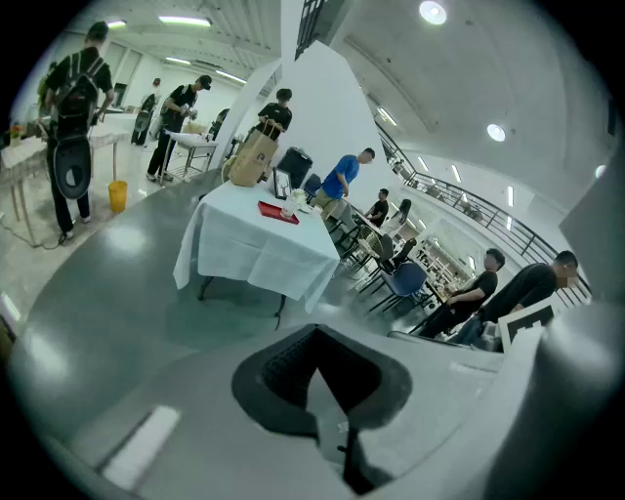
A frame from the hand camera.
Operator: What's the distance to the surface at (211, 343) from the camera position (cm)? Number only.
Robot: 60.1
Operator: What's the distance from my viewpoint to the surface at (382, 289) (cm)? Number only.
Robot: 247.8
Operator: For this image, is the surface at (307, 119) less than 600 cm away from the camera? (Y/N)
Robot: Y
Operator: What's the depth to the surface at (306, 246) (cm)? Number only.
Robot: 59.4
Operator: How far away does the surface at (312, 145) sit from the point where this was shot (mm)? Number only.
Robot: 2913
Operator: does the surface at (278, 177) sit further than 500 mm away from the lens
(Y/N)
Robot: Y
